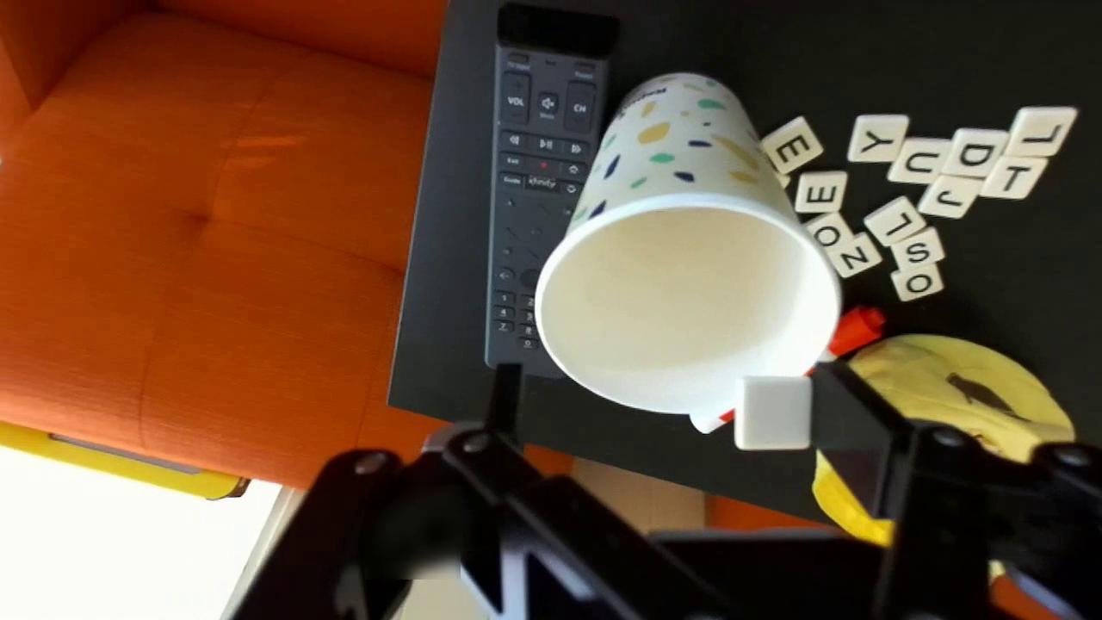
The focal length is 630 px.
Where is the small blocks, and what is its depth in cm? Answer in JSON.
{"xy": [934, 173], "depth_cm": 26.3}
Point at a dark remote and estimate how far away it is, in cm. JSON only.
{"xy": [547, 198], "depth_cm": 27.0}
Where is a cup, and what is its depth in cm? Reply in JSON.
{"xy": [689, 294], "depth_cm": 24.2}
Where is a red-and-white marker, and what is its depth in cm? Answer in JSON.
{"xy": [857, 330], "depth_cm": 31.4}
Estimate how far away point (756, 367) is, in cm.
21.1
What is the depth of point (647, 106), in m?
0.226
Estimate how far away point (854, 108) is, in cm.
25.0
